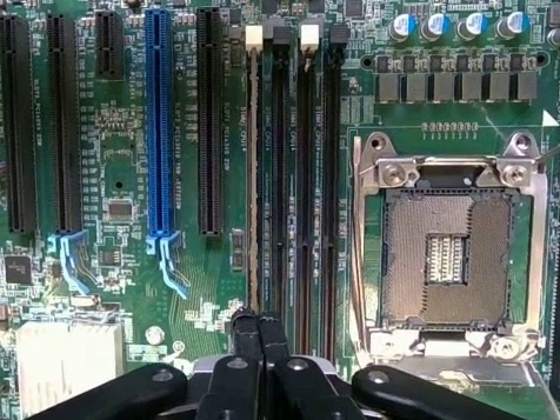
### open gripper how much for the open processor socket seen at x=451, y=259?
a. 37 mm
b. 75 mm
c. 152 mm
b.

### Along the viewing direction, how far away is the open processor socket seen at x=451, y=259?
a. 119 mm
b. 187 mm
b.

